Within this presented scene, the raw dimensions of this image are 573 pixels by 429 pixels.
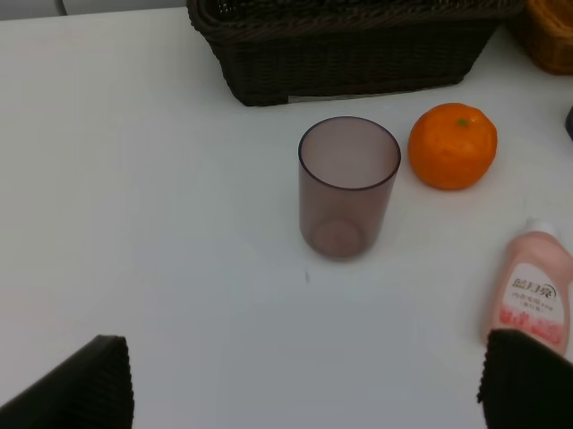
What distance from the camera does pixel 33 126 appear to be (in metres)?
0.530

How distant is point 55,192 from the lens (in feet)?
1.568

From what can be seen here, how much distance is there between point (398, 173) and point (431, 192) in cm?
3.4

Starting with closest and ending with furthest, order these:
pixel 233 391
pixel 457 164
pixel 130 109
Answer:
pixel 233 391 → pixel 457 164 → pixel 130 109

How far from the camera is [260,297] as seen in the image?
1.368 feet

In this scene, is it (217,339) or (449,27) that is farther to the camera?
(449,27)

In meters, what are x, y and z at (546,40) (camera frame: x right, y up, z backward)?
(0.263, 0.172, -0.554)

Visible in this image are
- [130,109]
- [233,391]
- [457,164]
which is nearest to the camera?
[233,391]

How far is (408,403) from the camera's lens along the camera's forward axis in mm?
369

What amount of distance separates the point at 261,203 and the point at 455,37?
0.230 metres

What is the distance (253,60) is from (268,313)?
0.225 metres

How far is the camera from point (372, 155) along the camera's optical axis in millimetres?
396

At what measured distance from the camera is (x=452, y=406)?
368 millimetres

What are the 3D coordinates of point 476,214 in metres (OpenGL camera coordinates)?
(0.166, -0.003, -0.474)

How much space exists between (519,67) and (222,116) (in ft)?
1.088

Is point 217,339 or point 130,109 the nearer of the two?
point 217,339

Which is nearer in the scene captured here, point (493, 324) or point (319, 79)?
point (493, 324)

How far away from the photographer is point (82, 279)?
16.67 inches

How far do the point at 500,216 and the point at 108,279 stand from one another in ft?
1.079

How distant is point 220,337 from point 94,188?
0.612ft

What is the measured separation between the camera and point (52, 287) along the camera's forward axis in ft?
1.374

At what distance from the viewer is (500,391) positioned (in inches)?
4.08

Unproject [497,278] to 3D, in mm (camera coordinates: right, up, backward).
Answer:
(167, -53, -433)
